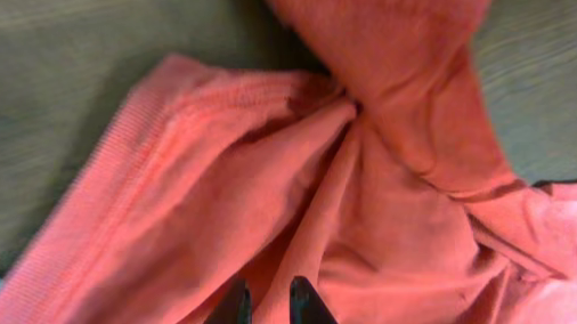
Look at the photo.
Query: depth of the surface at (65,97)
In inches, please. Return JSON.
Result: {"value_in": 5.7}
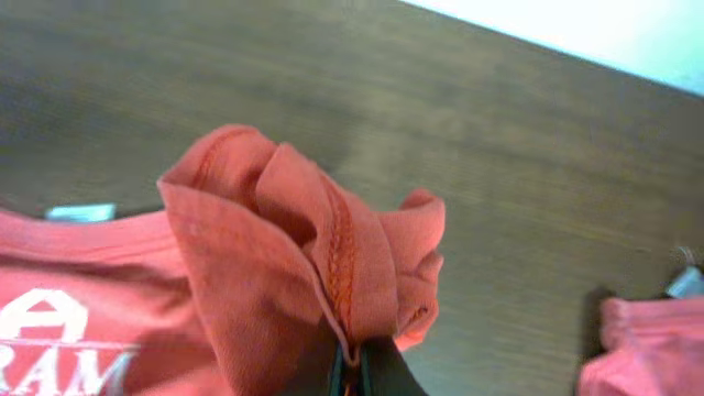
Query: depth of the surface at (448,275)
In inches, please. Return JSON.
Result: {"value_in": 9.4}
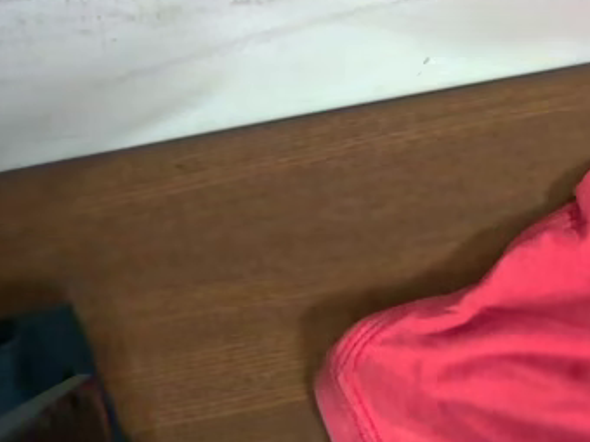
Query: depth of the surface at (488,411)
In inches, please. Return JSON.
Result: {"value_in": 10.3}
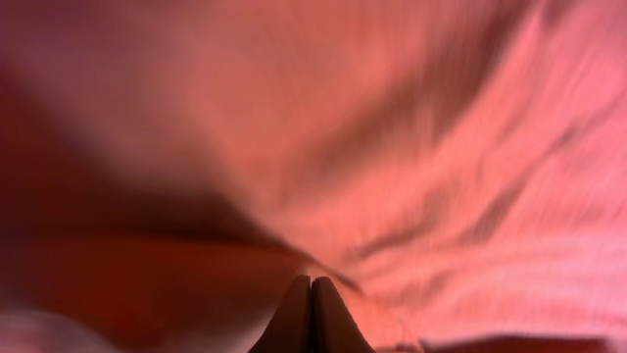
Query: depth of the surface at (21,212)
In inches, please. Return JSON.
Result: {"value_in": 3.7}
